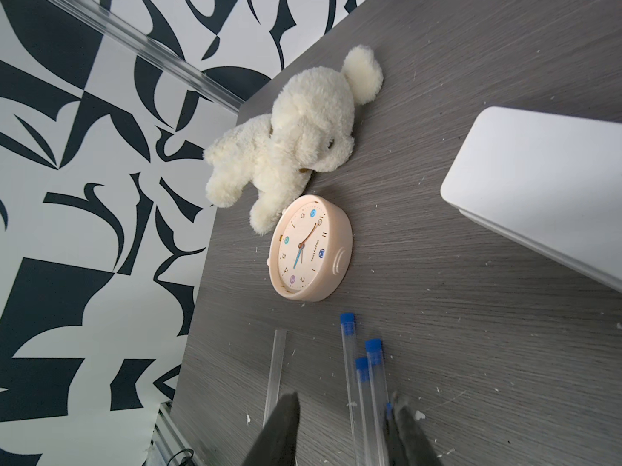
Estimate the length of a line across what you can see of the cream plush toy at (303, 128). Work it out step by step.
True size ~ 27.2 cm
Edge pixels: (219, 206), (376, 62)
Size in the image = sqrt((376 - 219)**2 + (206 - 62)**2) = 213 px
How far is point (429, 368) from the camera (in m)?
0.24
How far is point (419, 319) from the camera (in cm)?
25.6
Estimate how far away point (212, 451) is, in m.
0.45
